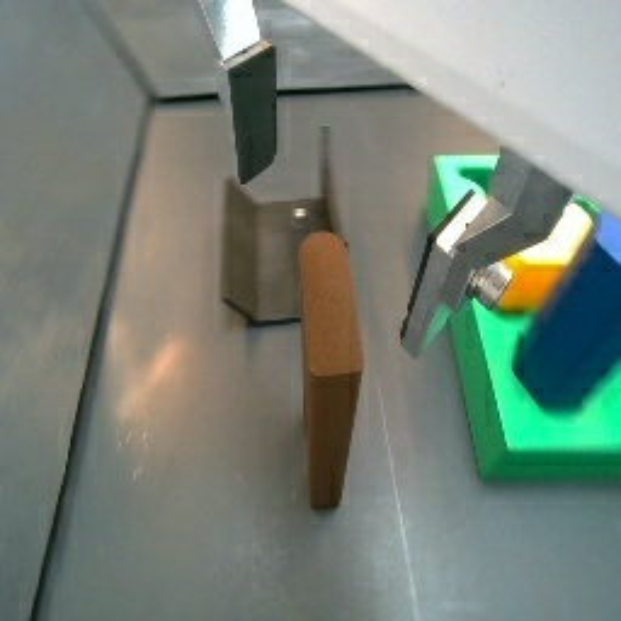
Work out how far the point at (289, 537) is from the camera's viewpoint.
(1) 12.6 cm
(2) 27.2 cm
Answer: 2
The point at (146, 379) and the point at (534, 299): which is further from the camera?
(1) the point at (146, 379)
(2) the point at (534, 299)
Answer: 1
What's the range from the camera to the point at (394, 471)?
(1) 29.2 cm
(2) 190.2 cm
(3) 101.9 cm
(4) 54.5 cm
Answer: 1
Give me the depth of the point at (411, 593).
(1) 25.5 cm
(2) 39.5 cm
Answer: 1
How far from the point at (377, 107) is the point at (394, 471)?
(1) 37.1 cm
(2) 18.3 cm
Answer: 1
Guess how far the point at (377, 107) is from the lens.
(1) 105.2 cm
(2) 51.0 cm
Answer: 2
